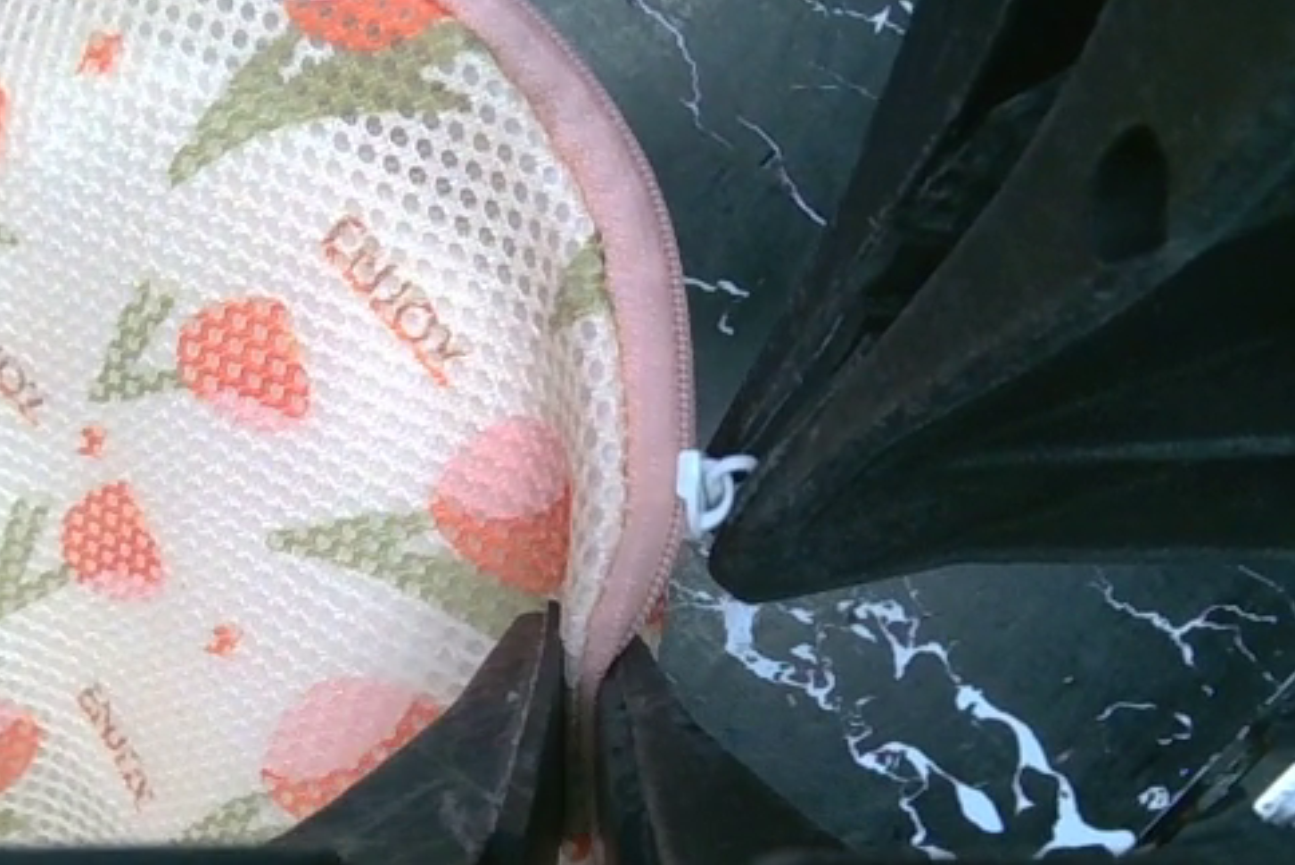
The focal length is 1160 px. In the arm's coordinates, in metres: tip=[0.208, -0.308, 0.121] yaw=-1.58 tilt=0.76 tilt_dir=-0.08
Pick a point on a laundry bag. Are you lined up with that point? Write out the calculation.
Laundry bag: pixel (97, 360)
Where the gripper would land if it went straight down: (558, 529)
Gap right in the image ≈ -0.067 m
Gap up in the image ≈ 0.037 m
Image right, in the arm's axes = (cos(yaw), sin(yaw)) = (cos(-1.58), sin(-1.58)) = (-0.009, -1.000)
Image up, in the arm's axes = (-sin(yaw), cos(yaw)) = (1.000, -0.009)
Move = gap right × image right + gap up × image up = -0.067 × (-0.009, -1.000) + 0.037 × (1.000, -0.009) = (0.038, 0.067) m
Goal = tip + move = (0.208, -0.308) + (0.038, 0.067) = (0.246, -0.241) m
Distance to move = √(0.038² + 0.067²) = 0.077 m
Lined up (within 0.02 m)? 0.077 ≥ 0.02, so no
